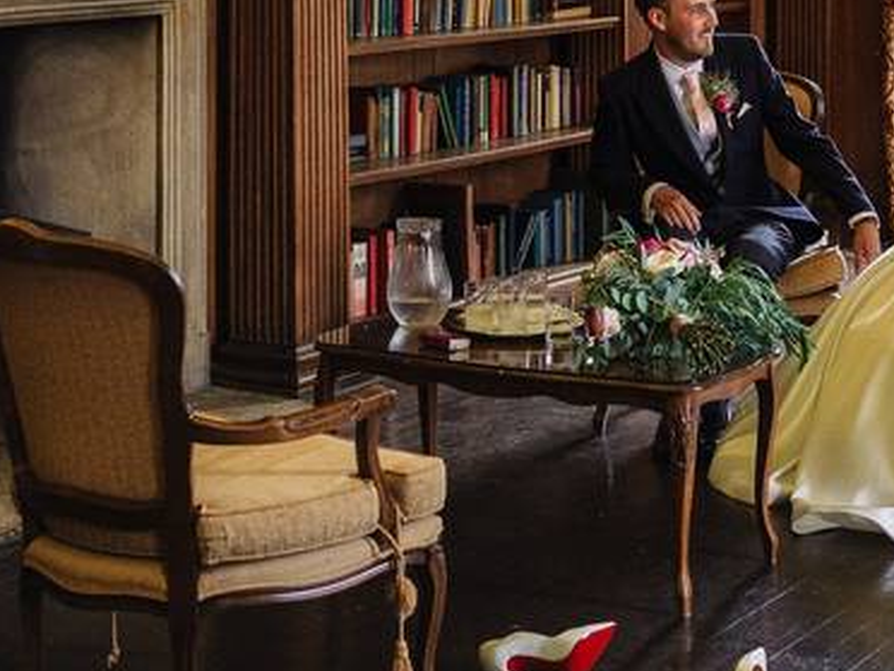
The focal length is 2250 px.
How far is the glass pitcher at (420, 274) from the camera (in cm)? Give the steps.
Opposite edges: (420, 217), (420, 333)
Real span ~ 27.3 cm
Span in pixels = 333 - 217 = 116 px
Depth = focal length * real span / span in pixels = 2250 * 27.3 / 116 = 529.5 cm
